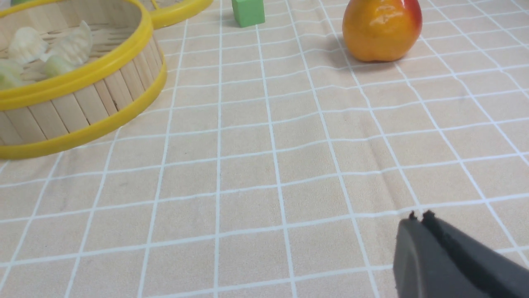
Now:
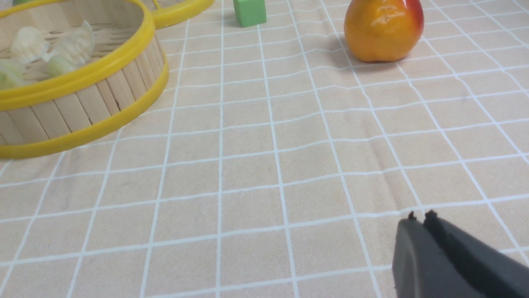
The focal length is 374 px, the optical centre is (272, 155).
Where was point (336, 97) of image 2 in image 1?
[334, 97]
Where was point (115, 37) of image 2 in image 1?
[113, 37]
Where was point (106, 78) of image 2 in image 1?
[103, 79]
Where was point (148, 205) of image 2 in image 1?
[145, 206]
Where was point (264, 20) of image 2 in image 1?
[263, 20]
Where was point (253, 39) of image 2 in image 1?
[252, 39]
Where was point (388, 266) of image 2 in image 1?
[387, 266]
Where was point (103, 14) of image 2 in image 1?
[101, 14]
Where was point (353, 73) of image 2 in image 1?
[352, 73]
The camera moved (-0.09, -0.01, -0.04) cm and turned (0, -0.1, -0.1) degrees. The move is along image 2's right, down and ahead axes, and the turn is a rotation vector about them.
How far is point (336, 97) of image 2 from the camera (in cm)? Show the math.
In image 1: (334, 97)
Lens distortion: small
With the camera's turn undone = (334, 97) rotated by (0, 0.1, 0.1) degrees = (335, 97)
Parallax in x = 335 - 336 = -1 px, too small to triangulate
Estimated depth ~ 37.3 cm
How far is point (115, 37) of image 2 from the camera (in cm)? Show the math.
In image 1: (113, 37)
Lens distortion: small
With the camera's turn undone = (113, 37) rotated by (0, 0.1, 0.1) degrees = (114, 37)
Parallax in x = 114 - 115 = -1 px, too small to triangulate
Estimated depth ~ 44.8 cm
